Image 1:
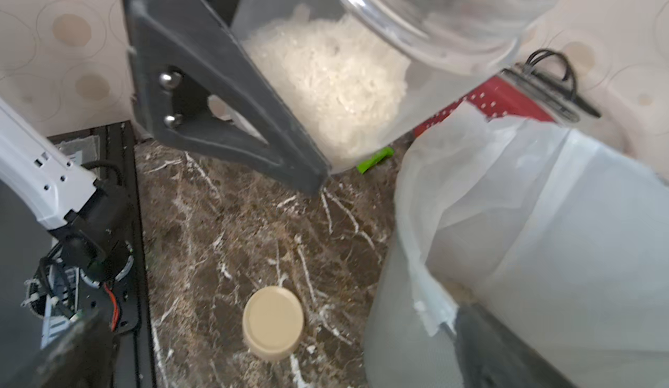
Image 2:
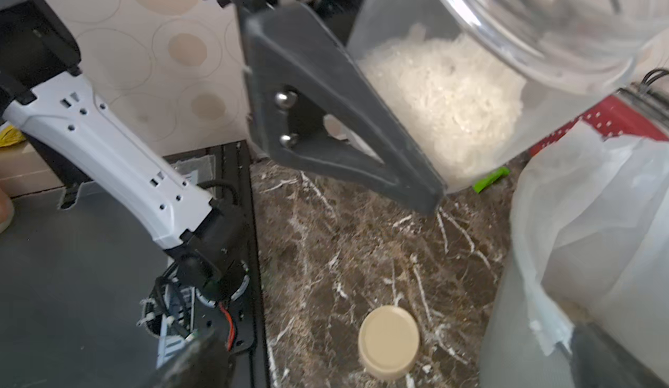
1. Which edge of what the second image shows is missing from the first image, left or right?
Left.
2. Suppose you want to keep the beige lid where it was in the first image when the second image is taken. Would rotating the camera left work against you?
Yes.
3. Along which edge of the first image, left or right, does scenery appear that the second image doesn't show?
Right.
